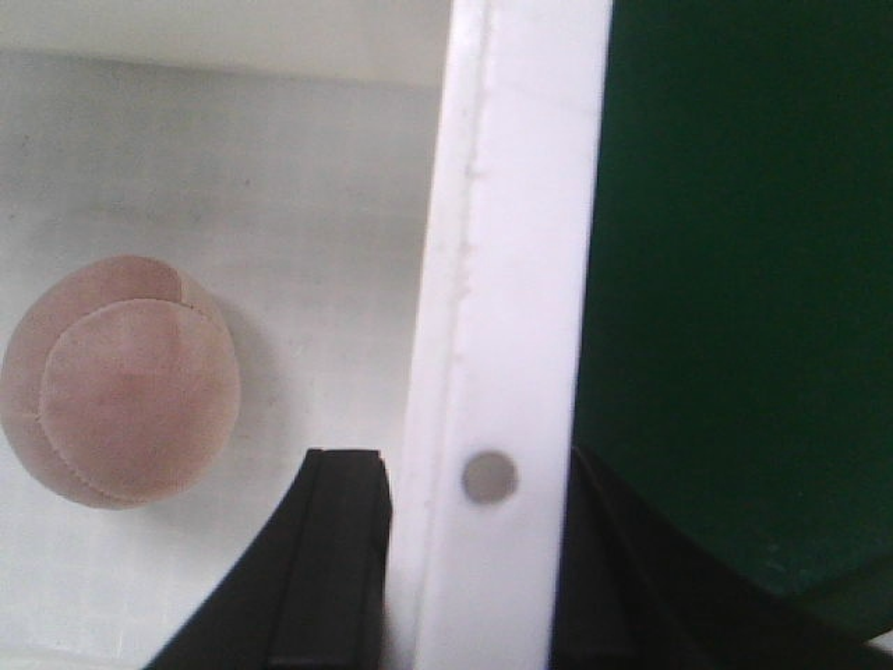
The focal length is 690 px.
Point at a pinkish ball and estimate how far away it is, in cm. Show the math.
Pixel: (119, 377)
Opposite edges: (70, 275), (167, 495)
Size in pixels = sqrt((167 - 70)**2 + (495 - 275)**2) = 240 px
Actual size ~ 8.0 cm
Distance from the camera = focal length * actual size / size in pixels = 690 * 8.0 / 240 = 23.0 cm
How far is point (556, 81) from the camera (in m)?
0.079
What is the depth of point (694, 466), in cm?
31.7
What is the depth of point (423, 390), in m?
0.077
